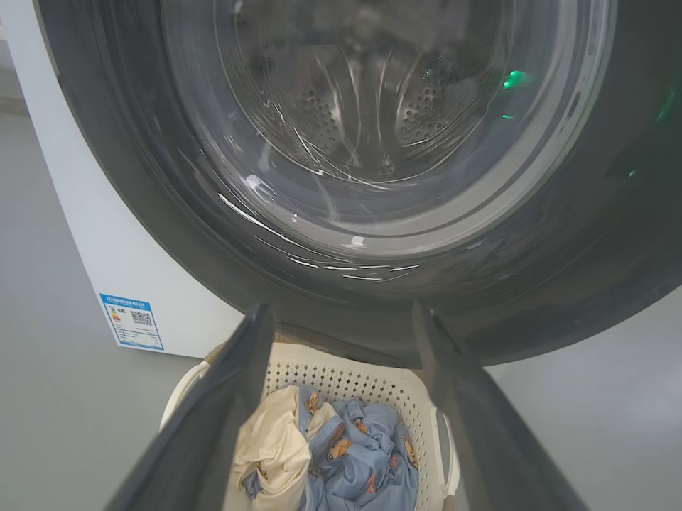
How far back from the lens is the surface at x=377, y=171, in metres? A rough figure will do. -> 0.36 metres
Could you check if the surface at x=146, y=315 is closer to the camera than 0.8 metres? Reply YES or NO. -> YES
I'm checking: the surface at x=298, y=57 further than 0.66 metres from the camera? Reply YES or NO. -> NO
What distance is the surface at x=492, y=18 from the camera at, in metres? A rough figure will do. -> 0.26 metres
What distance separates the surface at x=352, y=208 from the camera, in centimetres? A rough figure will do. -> 36 centimetres
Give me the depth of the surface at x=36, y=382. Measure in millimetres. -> 475 millimetres
